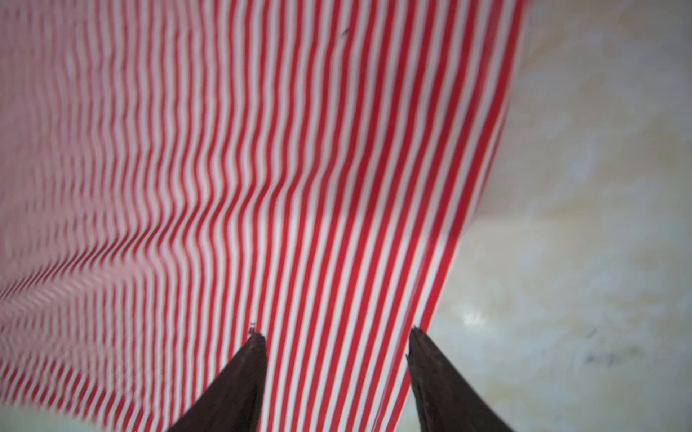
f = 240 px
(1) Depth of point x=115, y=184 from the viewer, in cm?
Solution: Approximately 17.2cm
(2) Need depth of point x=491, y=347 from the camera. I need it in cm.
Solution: Approximately 14.3cm
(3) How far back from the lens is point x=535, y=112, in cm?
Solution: Approximately 11.8cm
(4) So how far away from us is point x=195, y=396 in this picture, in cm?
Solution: Approximately 19.5cm
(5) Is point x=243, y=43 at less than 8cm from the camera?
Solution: No
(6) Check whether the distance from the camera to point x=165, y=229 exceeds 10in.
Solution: No
